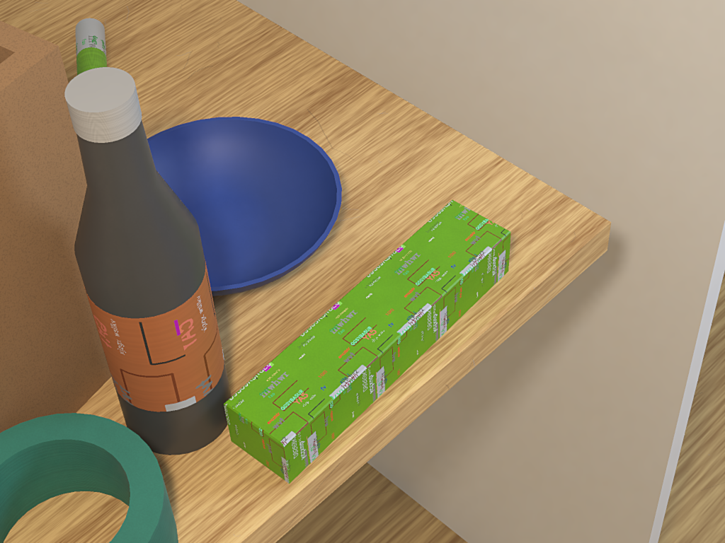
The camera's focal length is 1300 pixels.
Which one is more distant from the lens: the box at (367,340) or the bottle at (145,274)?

The box

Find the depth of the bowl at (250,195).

83.2 cm

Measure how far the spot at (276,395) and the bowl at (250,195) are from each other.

18.9 cm

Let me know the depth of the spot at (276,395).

68.3 cm

